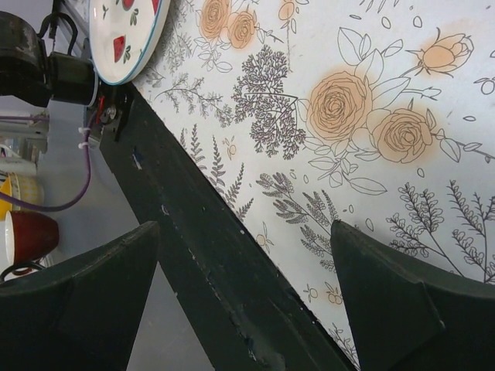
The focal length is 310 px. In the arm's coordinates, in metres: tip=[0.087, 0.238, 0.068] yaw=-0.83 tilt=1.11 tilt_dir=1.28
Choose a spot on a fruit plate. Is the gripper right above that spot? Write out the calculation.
Fruit plate: pixel (126, 27)
Spot straight below the gripper: (311, 220)
Gap right in the image ≈ -0.248 m
Gap up in the image ≈ 0.210 m
Image right, in the arm's axes = (cos(yaw), sin(yaw)) = (cos(-0.83), sin(-0.83)) = (0.675, -0.738)
Image up, in the arm's axes = (-sin(yaw), cos(yaw)) = (0.738, 0.675)
Move = gap right × image right + gap up × image up = -0.248 × (0.675, -0.738) + 0.210 × (0.738, 0.675) = (-0.012, 0.325) m
New position = tip + move = (0.087, 0.238) + (-0.012, 0.325) = (0.075, 0.563) m
Length of the move = √((-0.012)² + 0.325²) = 0.325 m
Lined up (within 0.02 m)? 0.325 ≥ 0.02, so no
